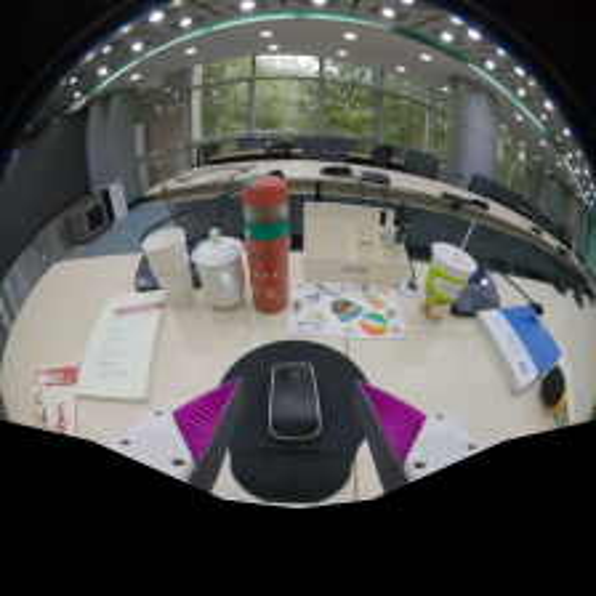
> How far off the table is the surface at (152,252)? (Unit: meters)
0.135
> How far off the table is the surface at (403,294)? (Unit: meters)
0.000
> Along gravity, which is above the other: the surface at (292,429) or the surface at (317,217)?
surface at (317,217)
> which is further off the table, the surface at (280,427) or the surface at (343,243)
surface at (343,243)
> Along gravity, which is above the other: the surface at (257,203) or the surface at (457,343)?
surface at (257,203)
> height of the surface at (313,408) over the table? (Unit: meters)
0.025
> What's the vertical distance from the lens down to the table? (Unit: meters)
0.290
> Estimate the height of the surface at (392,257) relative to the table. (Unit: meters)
0.054
